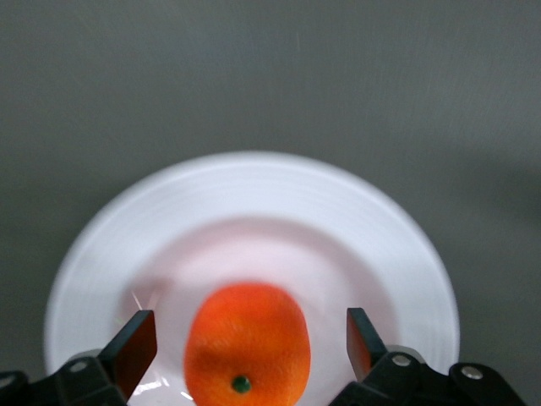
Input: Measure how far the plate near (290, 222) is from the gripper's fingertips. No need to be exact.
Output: roughly 2in
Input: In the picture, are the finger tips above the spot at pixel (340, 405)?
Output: yes
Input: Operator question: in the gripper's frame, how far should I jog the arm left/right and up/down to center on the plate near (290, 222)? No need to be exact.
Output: right by 1in / up by 2in
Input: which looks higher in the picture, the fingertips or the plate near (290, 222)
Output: the plate near (290, 222)
